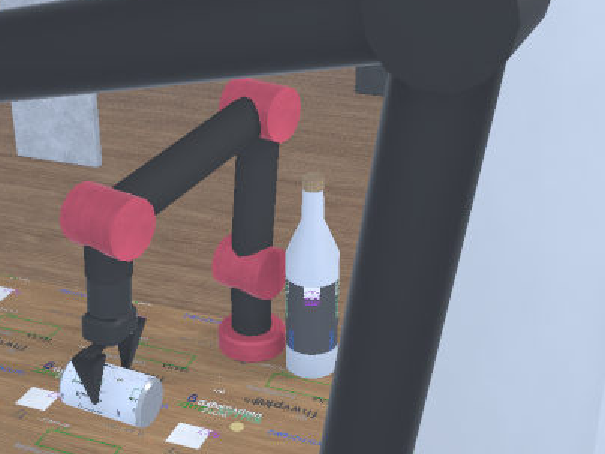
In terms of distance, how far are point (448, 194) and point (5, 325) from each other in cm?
116.9

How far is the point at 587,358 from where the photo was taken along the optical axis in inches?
35.47

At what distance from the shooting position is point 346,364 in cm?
70.7

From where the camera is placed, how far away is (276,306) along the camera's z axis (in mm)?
2935

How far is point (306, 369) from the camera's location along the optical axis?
1.514 meters

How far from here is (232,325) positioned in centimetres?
157.0

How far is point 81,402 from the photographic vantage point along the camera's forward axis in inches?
52.27

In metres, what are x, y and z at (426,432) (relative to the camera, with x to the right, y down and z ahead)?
(0.139, 0.231, 1.190)

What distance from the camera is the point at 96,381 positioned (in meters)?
1.281

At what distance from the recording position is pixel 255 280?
58.54 inches

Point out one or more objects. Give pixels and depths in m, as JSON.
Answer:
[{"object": "can", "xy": [116, 394], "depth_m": 1.307}, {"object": "bottle", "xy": [312, 288], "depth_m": 1.454}]

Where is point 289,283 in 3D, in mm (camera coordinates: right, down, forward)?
(-18, 80, 1471)

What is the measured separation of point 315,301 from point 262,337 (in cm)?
13.0

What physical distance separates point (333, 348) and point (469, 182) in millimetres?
907
